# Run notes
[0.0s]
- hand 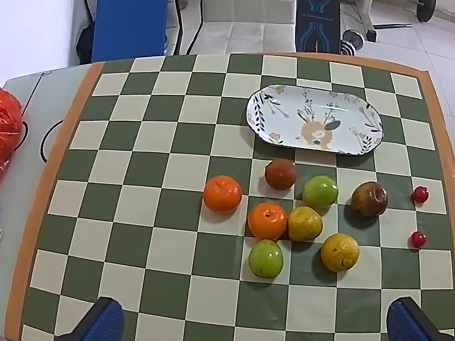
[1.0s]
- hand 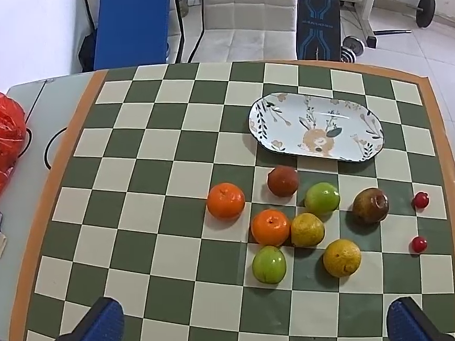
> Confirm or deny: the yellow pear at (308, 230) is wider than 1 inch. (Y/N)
Y
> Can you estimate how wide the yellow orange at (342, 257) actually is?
2.5 inches
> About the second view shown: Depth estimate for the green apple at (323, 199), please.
21.1 inches
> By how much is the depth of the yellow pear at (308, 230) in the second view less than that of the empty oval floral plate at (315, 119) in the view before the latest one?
5.1 inches
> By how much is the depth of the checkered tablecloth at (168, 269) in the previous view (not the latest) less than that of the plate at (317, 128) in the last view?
5.0 inches
